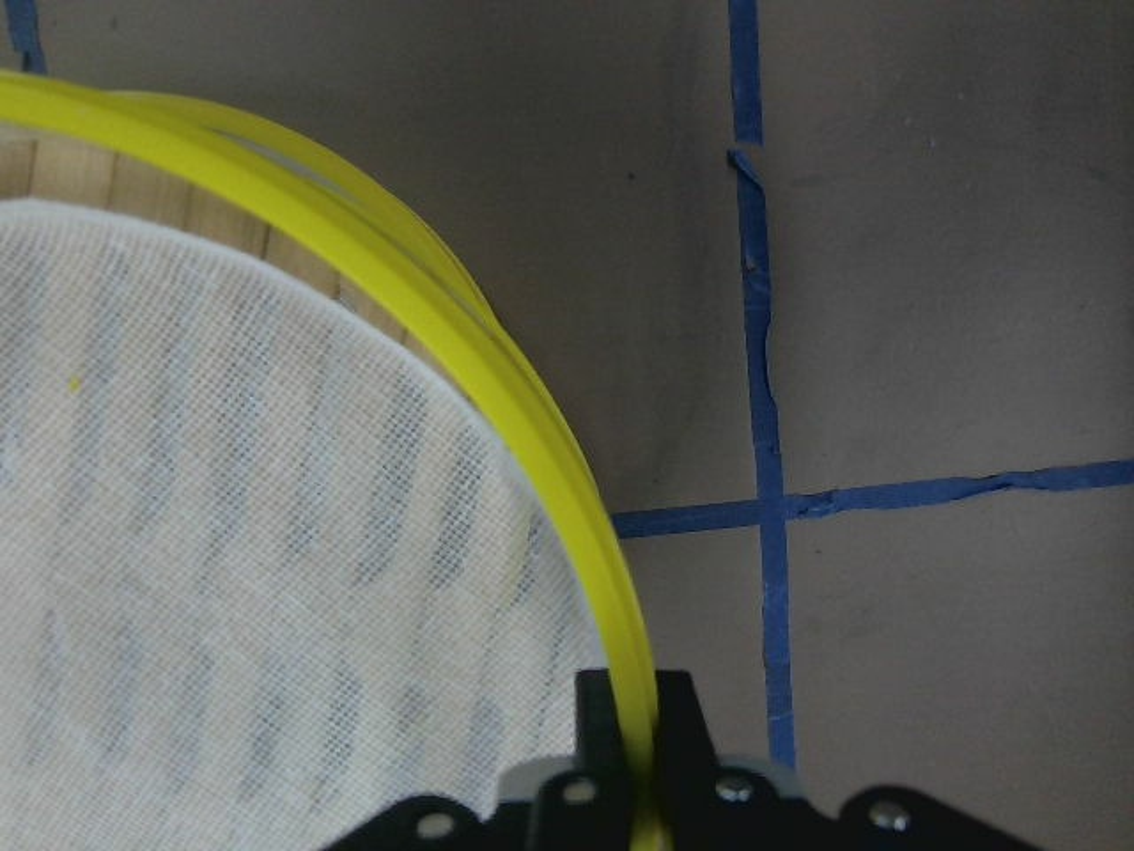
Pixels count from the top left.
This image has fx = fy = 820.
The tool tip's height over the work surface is 5.9 inches.
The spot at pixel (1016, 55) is 0.0 inches above the work surface.
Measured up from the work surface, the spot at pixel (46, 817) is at 5.6 inches.
